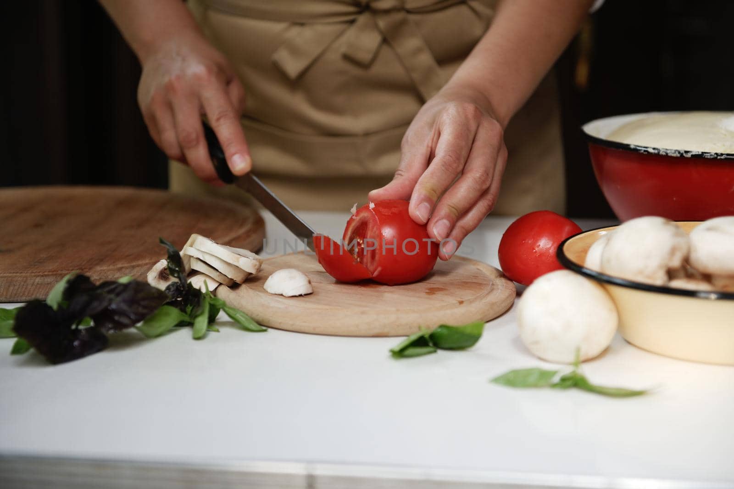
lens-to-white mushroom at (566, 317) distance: 748 mm.
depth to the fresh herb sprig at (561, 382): 729 mm.
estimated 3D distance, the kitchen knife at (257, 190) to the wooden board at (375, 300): 225 mm.
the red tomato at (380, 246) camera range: 899 mm.
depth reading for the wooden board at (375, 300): 870 mm.
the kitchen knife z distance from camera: 1046 mm.
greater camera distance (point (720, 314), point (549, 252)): Point (549, 252).
